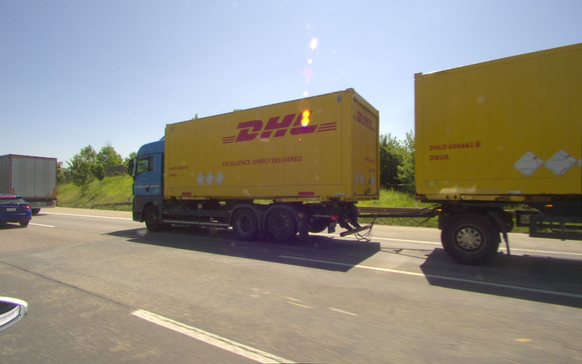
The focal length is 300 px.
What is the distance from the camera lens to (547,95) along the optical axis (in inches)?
214

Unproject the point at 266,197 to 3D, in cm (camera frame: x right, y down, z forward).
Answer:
(-73, 27, 888)

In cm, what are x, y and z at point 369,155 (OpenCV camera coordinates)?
(220, -86, 837)

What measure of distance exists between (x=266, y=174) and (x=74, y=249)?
213 inches

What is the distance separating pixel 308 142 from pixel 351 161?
1.35 m

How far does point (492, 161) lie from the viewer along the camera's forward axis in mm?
5869

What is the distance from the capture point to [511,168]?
18.8 feet

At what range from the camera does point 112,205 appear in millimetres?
27763

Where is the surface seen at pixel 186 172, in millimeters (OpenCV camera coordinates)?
(-3751, -530, 10648)

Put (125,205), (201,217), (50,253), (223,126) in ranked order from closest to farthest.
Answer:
(50,253)
(223,126)
(201,217)
(125,205)

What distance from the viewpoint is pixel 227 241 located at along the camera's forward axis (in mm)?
9275

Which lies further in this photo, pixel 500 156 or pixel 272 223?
pixel 272 223

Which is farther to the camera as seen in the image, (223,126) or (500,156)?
(223,126)

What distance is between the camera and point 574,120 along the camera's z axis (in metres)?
5.23

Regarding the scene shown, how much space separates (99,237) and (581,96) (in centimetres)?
1281

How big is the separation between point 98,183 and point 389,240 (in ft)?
158

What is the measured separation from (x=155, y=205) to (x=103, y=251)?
194 inches

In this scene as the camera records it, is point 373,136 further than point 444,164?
Yes

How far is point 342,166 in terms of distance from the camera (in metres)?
7.52

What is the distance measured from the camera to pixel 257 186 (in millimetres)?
8939

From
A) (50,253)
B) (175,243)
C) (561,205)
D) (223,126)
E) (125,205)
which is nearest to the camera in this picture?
(561,205)

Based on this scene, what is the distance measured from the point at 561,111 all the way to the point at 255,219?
732cm

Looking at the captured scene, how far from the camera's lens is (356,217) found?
854cm
